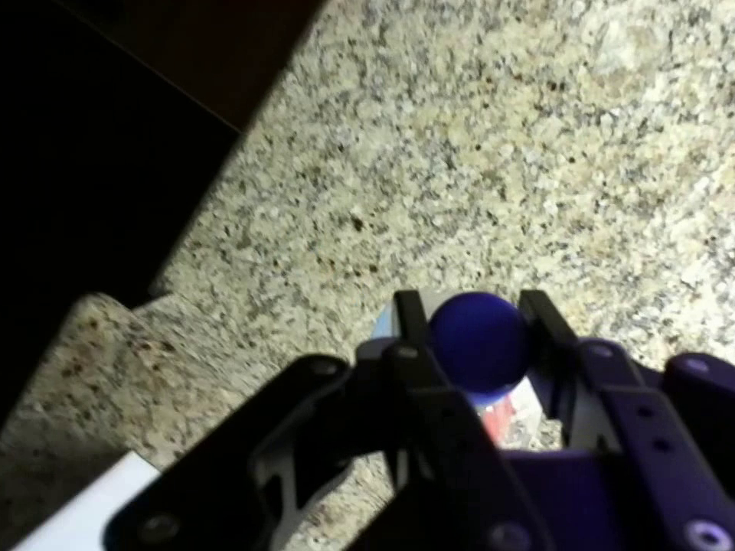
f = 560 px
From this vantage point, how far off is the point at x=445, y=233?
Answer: 18.7 inches.
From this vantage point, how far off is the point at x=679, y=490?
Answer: 3.0 inches.
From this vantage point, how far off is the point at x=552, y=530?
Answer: 3.2 inches.
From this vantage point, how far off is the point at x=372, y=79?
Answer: 18.2 inches.
